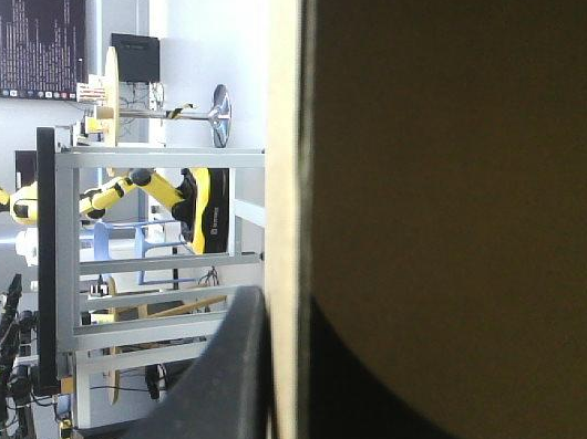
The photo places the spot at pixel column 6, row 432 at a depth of 1.61m.
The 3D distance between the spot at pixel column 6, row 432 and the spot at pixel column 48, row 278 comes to 0.51m.
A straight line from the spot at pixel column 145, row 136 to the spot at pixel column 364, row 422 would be 5.30m long.
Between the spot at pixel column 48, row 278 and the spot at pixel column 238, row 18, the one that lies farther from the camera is the spot at pixel column 238, row 18.
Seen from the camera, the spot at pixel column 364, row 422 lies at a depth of 0.07m.
